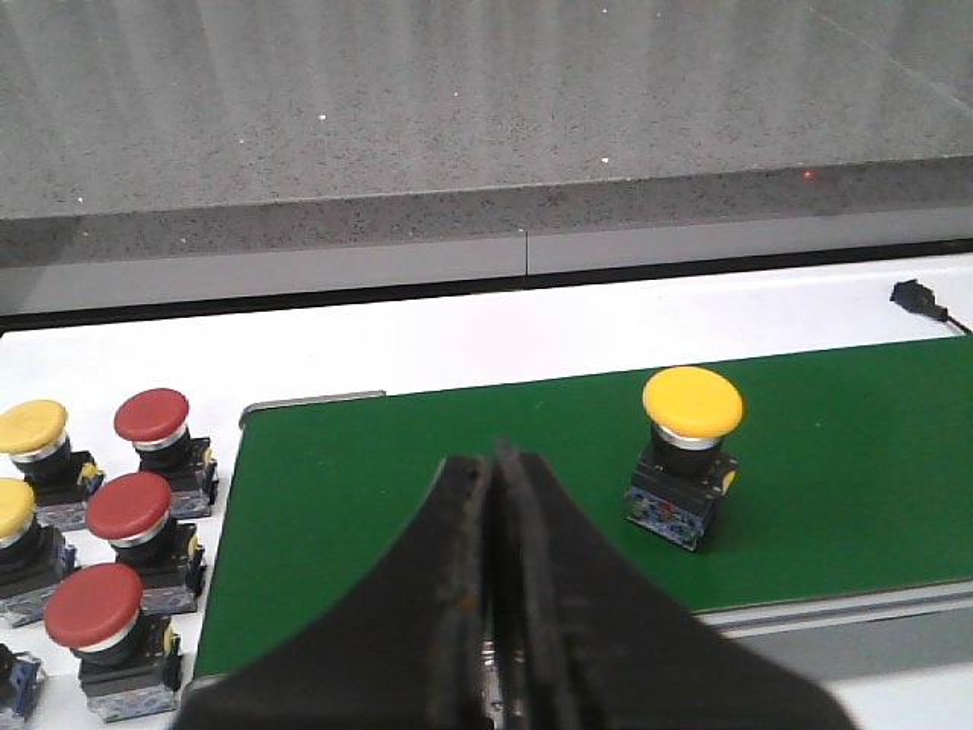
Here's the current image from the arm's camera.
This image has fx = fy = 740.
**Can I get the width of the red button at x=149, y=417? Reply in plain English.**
36 mm wide.

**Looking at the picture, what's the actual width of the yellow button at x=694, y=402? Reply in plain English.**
I'd estimate 38 mm.

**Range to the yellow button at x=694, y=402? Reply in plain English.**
About 296 mm.

